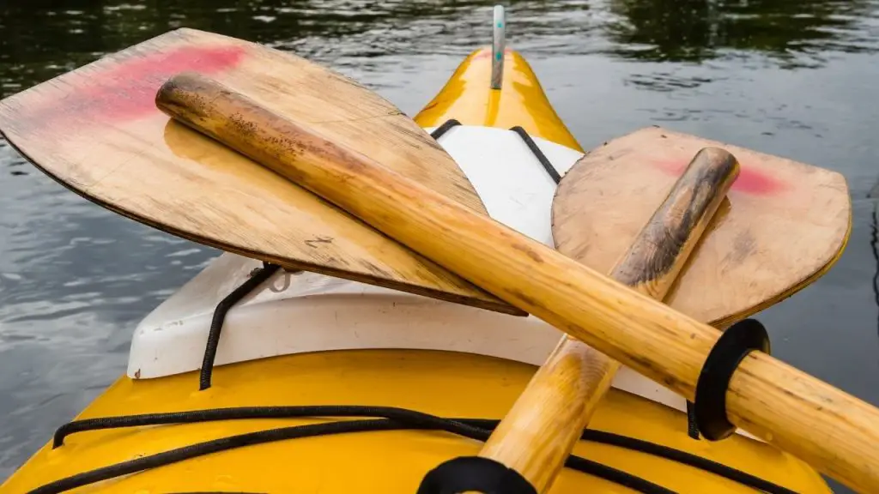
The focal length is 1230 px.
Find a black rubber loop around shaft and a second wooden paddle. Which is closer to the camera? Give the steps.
Black rubber loop around shaft: pixel (723, 376), depth: about 80.6 cm
Second wooden paddle: pixel (587, 366), depth: about 88.9 cm
Depths: 80.6 < 88.9
Closer to the camera: black rubber loop around shaft
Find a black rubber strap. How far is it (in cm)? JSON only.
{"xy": [221, 319], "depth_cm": 101.9}
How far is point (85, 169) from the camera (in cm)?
102.1
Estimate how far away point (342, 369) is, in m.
1.008
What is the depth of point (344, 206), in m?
0.970
